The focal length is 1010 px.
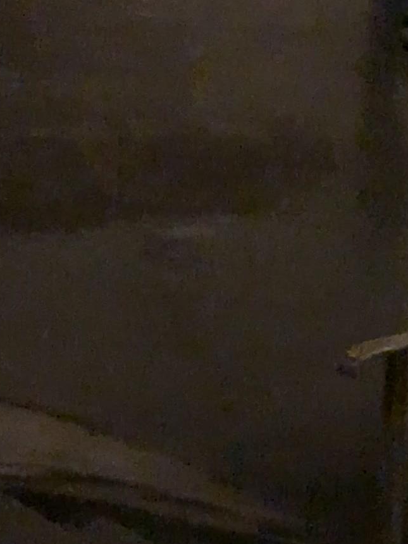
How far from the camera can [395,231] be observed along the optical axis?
360 cm

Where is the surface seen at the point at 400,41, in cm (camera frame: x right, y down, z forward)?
(67, -78, 338)

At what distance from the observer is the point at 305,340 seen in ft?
12.1

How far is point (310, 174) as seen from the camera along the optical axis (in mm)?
3495

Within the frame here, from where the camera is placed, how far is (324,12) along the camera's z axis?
332 cm

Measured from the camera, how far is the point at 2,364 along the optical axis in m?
3.51

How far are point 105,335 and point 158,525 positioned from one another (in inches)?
27.3

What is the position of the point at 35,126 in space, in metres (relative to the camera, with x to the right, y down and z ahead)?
(-0.54, -0.47, 3.27)

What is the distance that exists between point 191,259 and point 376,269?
2.23ft

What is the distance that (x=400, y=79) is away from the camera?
3420mm

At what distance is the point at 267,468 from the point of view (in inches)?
150

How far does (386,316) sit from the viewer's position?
369 cm

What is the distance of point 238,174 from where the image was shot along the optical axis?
345 cm

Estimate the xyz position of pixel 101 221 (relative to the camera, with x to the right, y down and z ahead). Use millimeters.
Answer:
(-345, -170, 3416)
